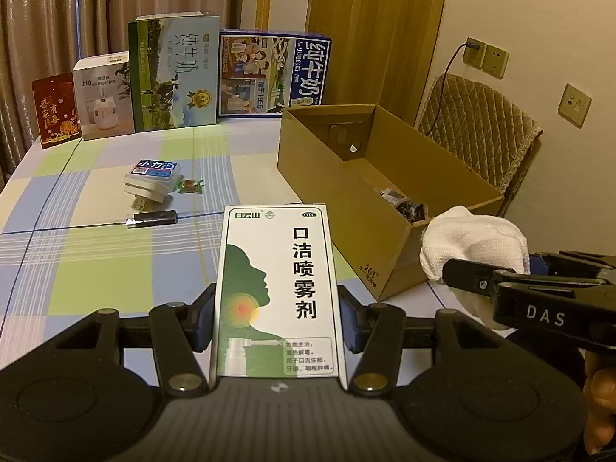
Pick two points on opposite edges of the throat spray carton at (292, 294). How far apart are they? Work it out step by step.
True size ≈ 5.2 cm
Edges: (216, 294), (337, 295)
Size in pixels = √((337 - 216)² + (295 - 294)²) = 121 px
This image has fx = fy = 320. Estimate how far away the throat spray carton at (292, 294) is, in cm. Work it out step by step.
Depth = focal length × true size / size in pixels = 320 × 5.2 / 121 = 13.8 cm
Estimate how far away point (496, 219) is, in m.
0.19
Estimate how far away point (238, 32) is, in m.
0.65
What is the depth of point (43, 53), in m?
1.10
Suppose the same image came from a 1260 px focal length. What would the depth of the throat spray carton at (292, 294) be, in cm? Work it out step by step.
Depth = focal length × true size / size in pixels = 1260 × 5.2 / 121 = 54.1 cm
